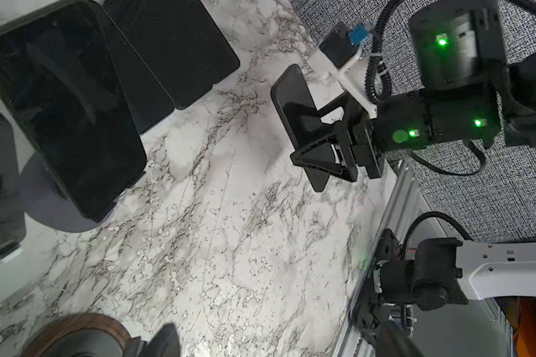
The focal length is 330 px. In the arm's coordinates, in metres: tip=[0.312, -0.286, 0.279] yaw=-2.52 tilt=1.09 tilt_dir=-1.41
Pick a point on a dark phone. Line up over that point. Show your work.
Dark phone: at (44, 58)
Going straight down, the gripper lands at: (70, 333)
Gap right in the picture ≈ -0.074 m
Gap up in the picture ≈ 0.137 m
Picture right, in the arm's axes = (cos(yaw), sin(yaw)) = (cos(-2.52), sin(-2.52)) = (-0.813, -0.582)
Picture up, in the arm's axes = (-sin(yaw), cos(yaw)) = (0.582, -0.813)
Move = gap right * picture right + gap up * picture up = -0.074 * (-0.813, -0.582) + 0.137 * (0.582, -0.813) = (0.140, -0.068) m
New position = tip + move = (0.312, -0.286) + (0.140, -0.068) = (0.452, -0.354) m
Distance to move = sqrt(0.140^2 + (-0.068)^2) = 0.156 m
Lined up to begin with (within 0.02 m)? 0.156 >= 0.02, so no
